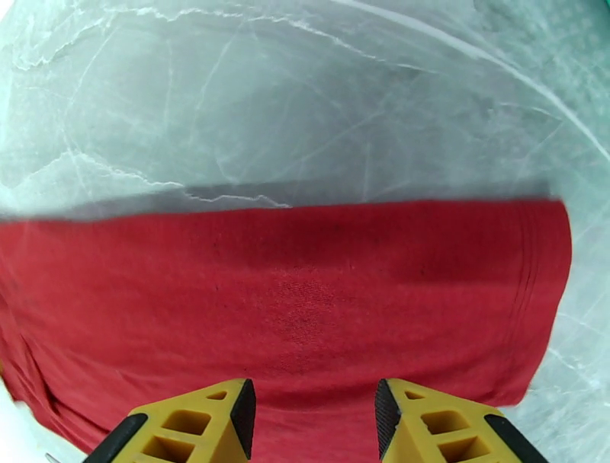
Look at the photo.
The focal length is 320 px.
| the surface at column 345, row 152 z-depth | 12 centimeters |
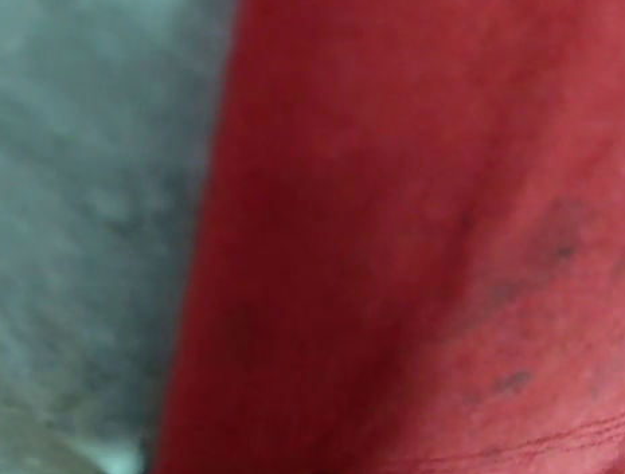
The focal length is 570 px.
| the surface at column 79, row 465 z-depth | 8 centimeters |
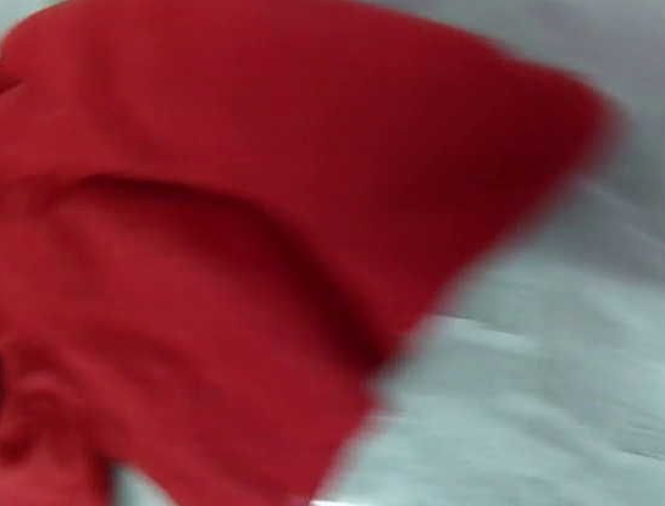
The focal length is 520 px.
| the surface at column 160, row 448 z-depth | 19 centimeters |
